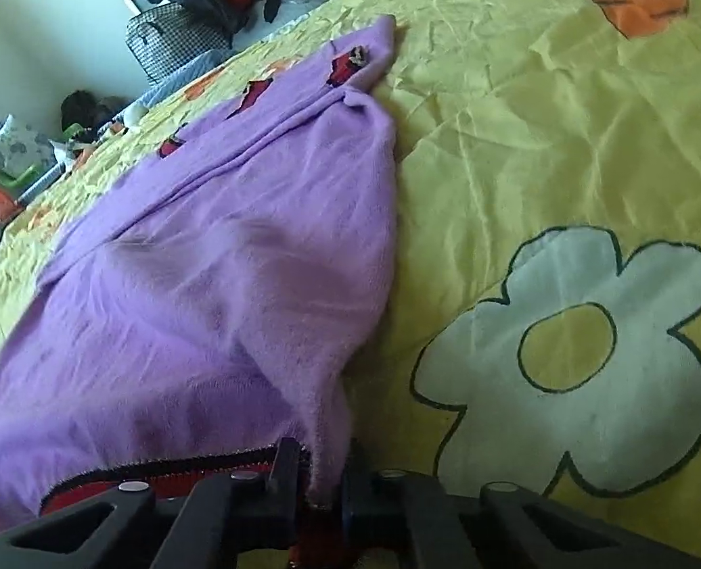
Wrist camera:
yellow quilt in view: True.
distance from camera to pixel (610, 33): 10 inches.
